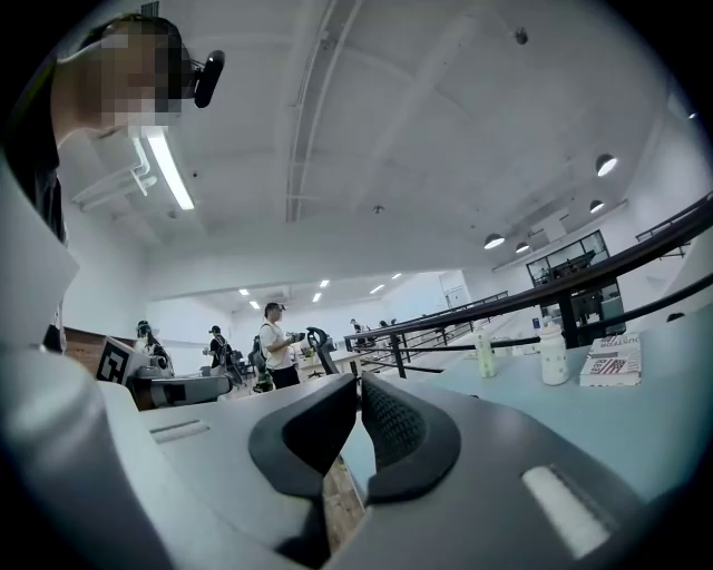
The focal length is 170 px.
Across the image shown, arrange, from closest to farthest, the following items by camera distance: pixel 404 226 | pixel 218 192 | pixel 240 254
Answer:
pixel 218 192 < pixel 240 254 < pixel 404 226

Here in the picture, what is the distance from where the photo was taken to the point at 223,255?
267.2 cm

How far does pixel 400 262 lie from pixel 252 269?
3.20 meters

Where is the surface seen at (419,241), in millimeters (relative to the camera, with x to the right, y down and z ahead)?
(1675, -1285, 4250)

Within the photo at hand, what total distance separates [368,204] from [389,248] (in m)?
1.13

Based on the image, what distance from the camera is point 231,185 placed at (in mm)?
2075

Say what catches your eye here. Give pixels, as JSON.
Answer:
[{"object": "person", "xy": [274, 345]}]

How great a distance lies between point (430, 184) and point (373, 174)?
4.350 ft

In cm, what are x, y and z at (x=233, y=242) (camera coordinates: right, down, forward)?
(-234.8, -90.6, 276.7)

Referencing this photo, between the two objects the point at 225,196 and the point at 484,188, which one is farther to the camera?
the point at 484,188

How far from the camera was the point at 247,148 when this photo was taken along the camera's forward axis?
5.444ft

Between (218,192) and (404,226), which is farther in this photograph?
(404,226)

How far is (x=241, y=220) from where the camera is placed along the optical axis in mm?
2870

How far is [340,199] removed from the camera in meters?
3.19

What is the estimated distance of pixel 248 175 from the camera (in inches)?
80.78

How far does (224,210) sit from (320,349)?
123.08 inches

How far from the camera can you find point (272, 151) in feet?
6.04

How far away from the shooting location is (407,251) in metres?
4.08
